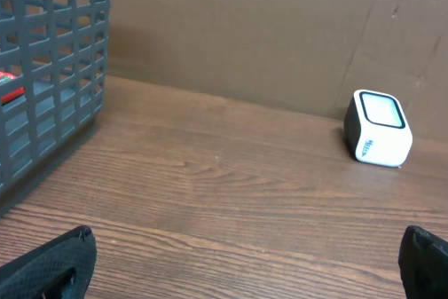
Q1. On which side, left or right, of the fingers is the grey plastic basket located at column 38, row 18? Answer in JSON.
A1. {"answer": "left"}

